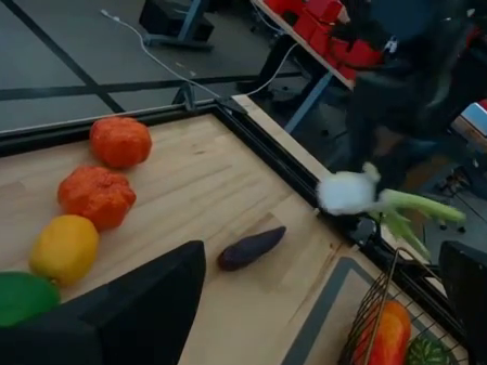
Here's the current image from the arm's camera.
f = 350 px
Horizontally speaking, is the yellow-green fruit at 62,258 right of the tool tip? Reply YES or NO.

NO

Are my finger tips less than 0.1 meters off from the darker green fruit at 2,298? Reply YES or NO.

NO

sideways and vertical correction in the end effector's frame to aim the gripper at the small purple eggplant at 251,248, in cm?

7 centimeters to the left / 19 centimeters down

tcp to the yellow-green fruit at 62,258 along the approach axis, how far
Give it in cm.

19 centimeters

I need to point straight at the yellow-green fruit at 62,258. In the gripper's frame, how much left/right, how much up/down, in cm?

23 centimeters to the left / 11 centimeters down

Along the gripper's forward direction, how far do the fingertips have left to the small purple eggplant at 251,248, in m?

0.35 meters

